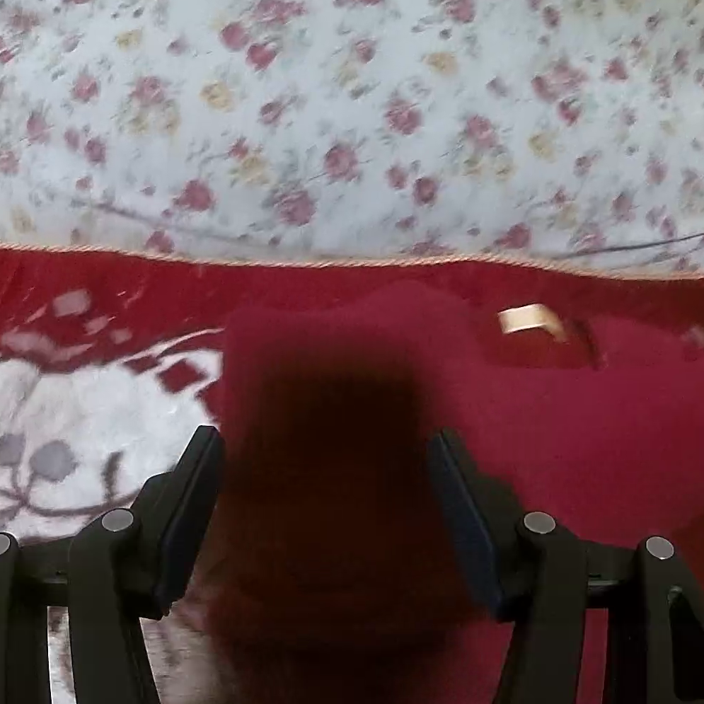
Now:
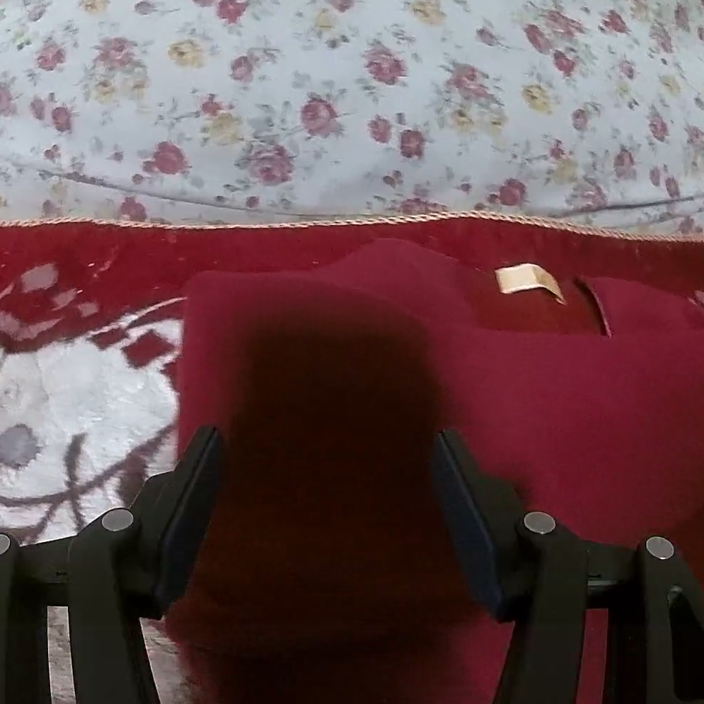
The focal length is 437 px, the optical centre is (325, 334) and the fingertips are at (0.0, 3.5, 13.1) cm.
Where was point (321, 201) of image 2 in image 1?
[340, 243]
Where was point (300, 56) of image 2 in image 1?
[324, 104]
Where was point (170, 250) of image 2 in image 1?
[197, 283]
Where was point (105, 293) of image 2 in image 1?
[137, 322]
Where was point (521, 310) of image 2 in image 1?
[523, 348]
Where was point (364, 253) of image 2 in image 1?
[380, 293]
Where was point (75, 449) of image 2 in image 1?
[112, 466]
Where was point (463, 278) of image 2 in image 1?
[471, 318]
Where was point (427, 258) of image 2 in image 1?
[438, 299]
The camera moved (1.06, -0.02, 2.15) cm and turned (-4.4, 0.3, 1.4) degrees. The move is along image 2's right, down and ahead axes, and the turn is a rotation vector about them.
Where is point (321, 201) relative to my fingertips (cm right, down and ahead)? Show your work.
Same point in image 1: (340, 243)
Lens distortion: small
With the camera's turn undone = (340, 243) rotated by (4.4, -0.3, -1.4) degrees = (335, 207)
Shift in x = 335 − 321 = 14 px
Pixels from centre = 335 − 325 = 10 px
Depth = (focal length × move right − pixels from centre × move ahead) / shift = (437 × 1.06 − 10 × 2.15) / 14 = (463.22 − 21.5) / 14 = 441.72 / 14 = 31.6 cm
Right of the camera ≈ -0.3 cm
Down from the camera ≈ -10.0 cm
Offset = (right, down, depth) − fingertips = (-0.3, -10.0, 31.6) − (0.0, 3.5, 13.1) = (-0.3, -13.5, 18.5) cm
Between the fingers? no
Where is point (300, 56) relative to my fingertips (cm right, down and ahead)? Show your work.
Same point in image 1: (324, 104)
Lens distortion: too large to triangulate
Depth ≈ 25.6 cm
Right of the camera ≈ -1.7 cm
Down from the camera ≈ -19.2 cm
Offset = (right, down, depth) − fingertips = (-1.7, -19.2, 25.6) − (0.0, 3.5, 13.1) = (-1.7, -22.7, 12.5) cm
Between the fingers? no
